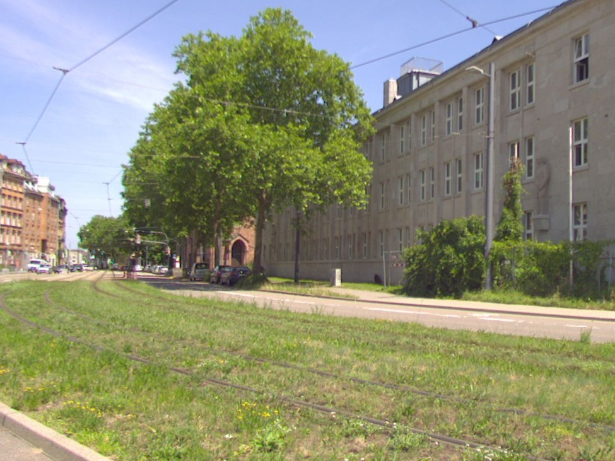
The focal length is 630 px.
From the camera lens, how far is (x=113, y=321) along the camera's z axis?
50.5ft

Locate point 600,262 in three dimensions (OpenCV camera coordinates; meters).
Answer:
(9.45, 0.98, 19.37)

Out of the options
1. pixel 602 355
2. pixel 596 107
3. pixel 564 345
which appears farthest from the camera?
pixel 596 107

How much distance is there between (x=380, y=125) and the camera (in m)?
45.8

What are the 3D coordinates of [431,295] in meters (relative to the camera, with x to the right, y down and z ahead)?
(5.15, 2.59, 25.48)

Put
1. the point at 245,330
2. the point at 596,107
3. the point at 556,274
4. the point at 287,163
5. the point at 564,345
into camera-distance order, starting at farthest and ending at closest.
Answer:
1. the point at 287,163
2. the point at 596,107
3. the point at 556,274
4. the point at 245,330
5. the point at 564,345

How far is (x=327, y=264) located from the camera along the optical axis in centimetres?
5621

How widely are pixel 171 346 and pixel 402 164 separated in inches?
1323

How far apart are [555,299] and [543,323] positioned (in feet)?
14.7

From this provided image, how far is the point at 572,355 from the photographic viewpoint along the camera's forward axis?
32.4ft

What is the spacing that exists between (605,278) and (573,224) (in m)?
3.08

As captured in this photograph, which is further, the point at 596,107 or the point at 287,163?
the point at 287,163

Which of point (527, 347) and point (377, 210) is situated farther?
point (377, 210)

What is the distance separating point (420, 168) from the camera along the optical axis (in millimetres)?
40121

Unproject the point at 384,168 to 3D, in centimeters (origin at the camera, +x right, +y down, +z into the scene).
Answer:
(571, -440, 4561)

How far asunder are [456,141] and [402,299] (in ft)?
42.8

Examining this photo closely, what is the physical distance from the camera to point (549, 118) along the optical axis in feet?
89.5

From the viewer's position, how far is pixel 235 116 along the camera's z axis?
1580 inches

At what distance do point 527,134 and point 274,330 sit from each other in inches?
823

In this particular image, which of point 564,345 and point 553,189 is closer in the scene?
point 564,345

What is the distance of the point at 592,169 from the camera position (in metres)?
24.4

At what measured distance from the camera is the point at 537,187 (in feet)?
89.6

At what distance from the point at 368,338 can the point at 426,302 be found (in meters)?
13.2
